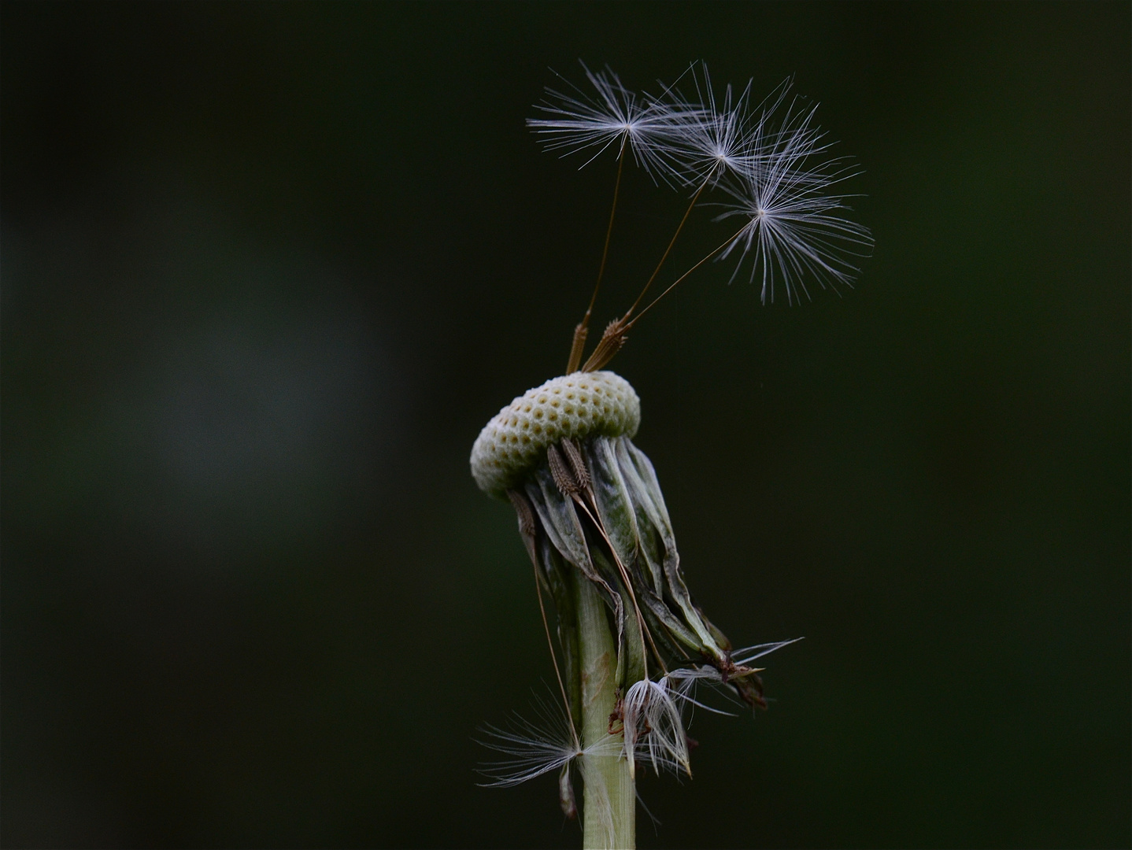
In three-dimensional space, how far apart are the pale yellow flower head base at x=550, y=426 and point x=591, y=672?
14 millimeters

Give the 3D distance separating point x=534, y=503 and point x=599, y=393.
8 millimeters

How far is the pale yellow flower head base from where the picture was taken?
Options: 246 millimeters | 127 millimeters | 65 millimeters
65 millimeters

